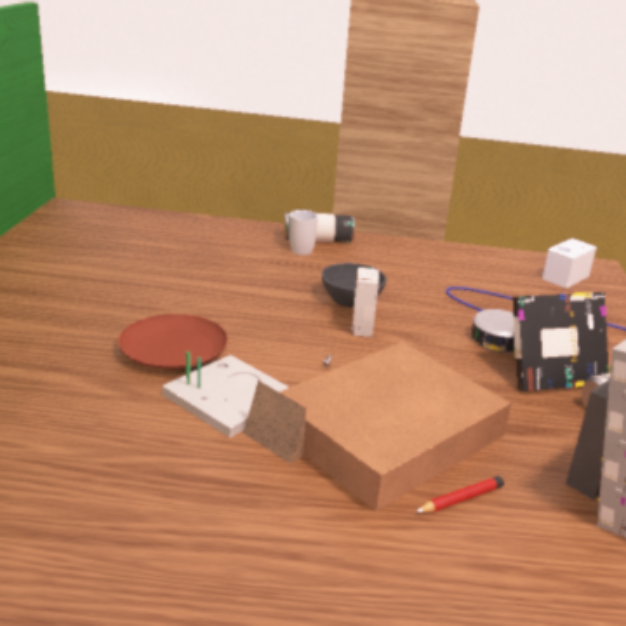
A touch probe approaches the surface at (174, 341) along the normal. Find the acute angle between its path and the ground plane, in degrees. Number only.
90
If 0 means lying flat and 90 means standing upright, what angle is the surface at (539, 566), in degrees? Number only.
0
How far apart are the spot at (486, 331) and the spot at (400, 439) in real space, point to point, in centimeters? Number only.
34.8
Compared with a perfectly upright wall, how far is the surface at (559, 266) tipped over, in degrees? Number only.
0
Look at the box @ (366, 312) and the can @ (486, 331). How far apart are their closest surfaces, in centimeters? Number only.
15.4
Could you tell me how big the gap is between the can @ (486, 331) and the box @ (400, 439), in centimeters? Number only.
15.7
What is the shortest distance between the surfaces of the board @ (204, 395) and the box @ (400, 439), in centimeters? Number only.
1.9
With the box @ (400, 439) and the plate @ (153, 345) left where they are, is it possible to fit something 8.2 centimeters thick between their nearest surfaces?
yes
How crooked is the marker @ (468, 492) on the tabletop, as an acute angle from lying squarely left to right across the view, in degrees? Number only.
28
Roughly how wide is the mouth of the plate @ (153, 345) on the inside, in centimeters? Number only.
14.5
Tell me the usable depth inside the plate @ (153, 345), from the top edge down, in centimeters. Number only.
1.5
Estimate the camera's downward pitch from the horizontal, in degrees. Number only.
27
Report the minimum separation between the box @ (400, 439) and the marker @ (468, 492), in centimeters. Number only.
2.9
